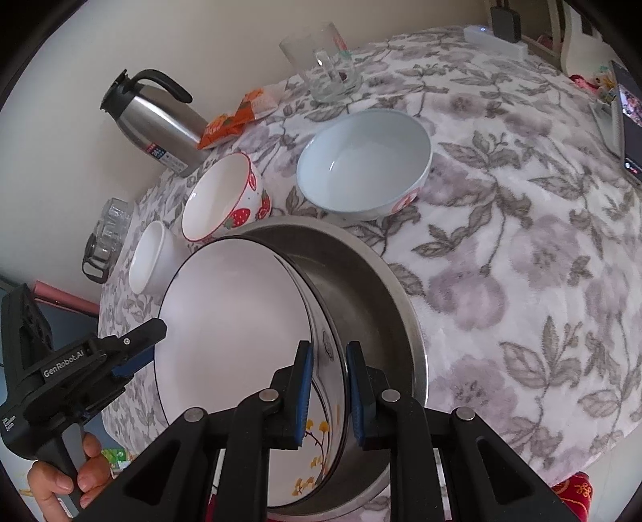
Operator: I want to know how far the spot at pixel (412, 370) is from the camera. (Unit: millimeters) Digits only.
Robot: 115
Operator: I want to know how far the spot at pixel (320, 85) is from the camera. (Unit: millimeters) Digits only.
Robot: 261
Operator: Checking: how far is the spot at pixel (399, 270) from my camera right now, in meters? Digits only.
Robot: 0.190
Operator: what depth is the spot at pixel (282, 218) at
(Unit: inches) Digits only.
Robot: 7.0
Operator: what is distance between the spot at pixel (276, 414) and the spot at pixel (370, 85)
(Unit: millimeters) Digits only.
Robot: 383
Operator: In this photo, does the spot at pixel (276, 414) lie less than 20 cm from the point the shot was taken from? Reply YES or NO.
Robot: YES
